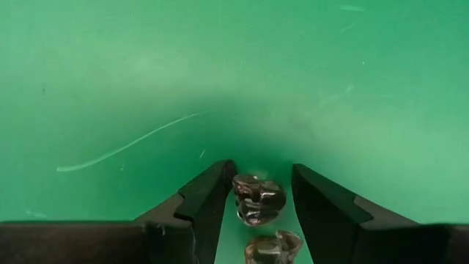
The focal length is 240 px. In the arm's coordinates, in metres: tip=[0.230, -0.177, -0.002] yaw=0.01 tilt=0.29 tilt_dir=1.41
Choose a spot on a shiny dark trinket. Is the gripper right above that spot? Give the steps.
Shiny dark trinket: at (257, 199)
Spot straight below the gripper: (260, 173)
Offset right in the image ≈ -0.004 m
Offset up in the image ≈ -0.006 m
Image right, in the arm's axes = (cos(yaw), sin(yaw)) = (cos(0.01), sin(0.01)) = (1.000, 0.010)
Image up, in the arm's axes = (-sin(yaw), cos(yaw)) = (-0.010, 1.000)
Move = offset right × image right + offset up × image up = -0.004 × (1.000, 0.010) + (-0.006) × (-0.010, 1.000) = (-0.004, -0.006) m
Goal = tip + move = (0.230, -0.177) + (-0.004, -0.006) = (0.226, -0.183) m
Length of the move = √((-0.004)² + (-0.006)²) = 0.007 m
Lined up (within 0.02 m)? 0.007 < 0.02, so yes
